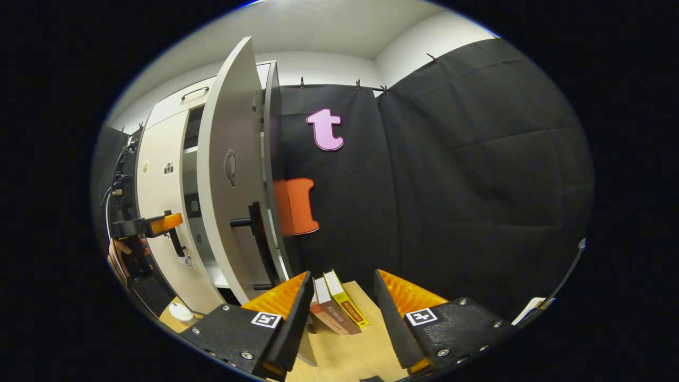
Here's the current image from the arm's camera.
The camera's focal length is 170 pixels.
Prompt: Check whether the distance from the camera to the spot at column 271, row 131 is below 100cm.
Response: Yes.

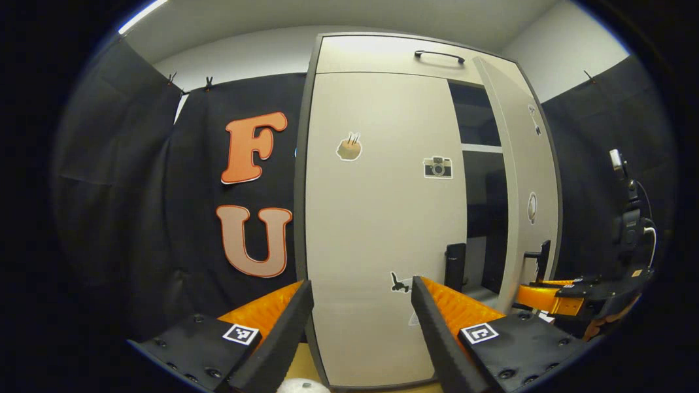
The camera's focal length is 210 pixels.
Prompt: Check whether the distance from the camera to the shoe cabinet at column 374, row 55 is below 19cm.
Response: No.

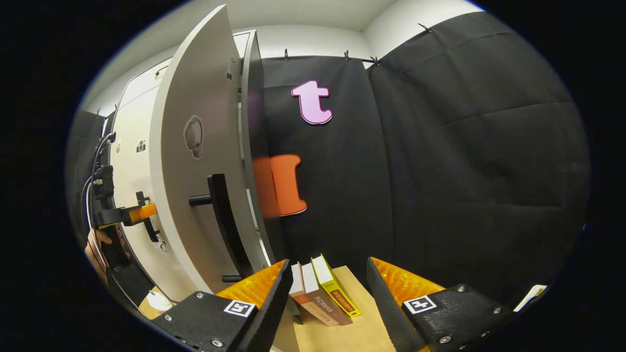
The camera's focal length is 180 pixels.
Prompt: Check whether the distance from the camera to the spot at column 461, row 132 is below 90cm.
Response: Yes.

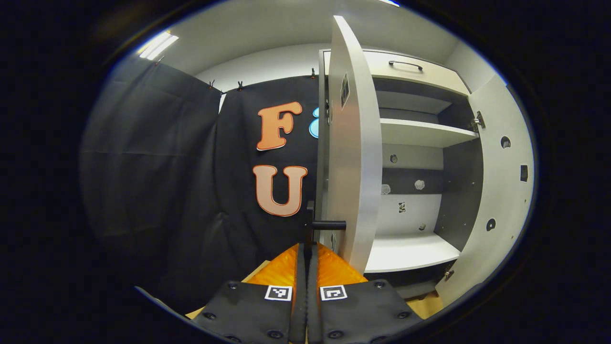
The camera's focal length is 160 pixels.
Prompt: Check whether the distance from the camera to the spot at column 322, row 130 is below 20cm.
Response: No.

